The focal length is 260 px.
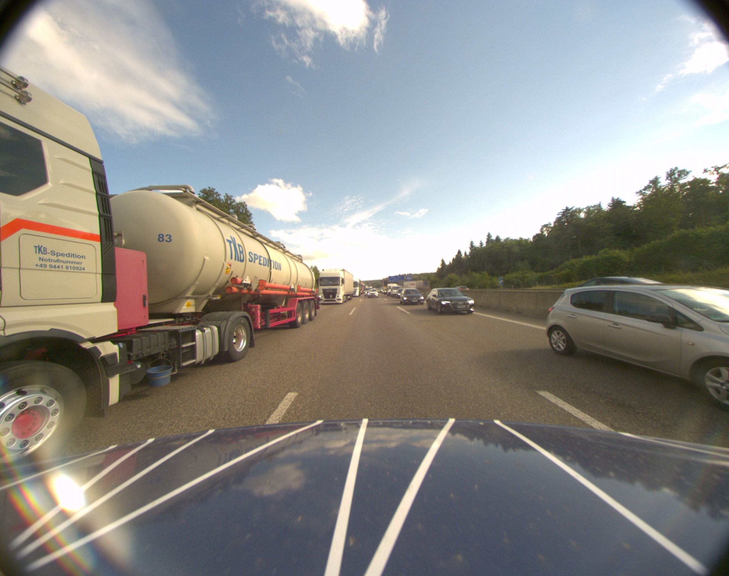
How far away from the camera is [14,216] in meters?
2.17

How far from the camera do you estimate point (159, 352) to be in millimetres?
3787

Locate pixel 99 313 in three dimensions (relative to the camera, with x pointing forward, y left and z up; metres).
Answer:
(2.81, 2.92, -0.25)

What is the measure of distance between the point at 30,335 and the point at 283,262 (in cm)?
765

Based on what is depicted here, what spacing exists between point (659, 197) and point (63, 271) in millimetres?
96522

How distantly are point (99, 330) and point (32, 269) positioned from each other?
2.68ft

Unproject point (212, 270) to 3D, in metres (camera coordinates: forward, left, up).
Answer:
(5.10, 3.05, 0.41)

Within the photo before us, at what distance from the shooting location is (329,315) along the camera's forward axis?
1652cm

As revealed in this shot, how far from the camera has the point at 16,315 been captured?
214 centimetres

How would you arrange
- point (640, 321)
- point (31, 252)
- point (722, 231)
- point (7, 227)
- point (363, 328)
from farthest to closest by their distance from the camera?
point (722, 231) → point (363, 328) → point (640, 321) → point (31, 252) → point (7, 227)

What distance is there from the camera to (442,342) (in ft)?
24.6

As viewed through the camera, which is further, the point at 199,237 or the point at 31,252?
the point at 199,237

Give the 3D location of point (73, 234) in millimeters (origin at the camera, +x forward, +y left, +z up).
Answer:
(2594, 2961, 572)

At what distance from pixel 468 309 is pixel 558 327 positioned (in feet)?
27.5

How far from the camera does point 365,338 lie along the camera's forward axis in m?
8.43

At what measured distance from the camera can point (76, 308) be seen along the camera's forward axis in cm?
260

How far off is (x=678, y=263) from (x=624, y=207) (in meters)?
69.5

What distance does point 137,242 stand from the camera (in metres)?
4.27

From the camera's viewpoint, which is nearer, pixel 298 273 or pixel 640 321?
pixel 640 321

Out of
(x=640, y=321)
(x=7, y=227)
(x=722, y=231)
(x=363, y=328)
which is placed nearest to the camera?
(x=7, y=227)

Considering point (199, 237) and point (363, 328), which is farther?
point (363, 328)

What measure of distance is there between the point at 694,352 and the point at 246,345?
752 cm

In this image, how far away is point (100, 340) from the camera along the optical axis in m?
2.79
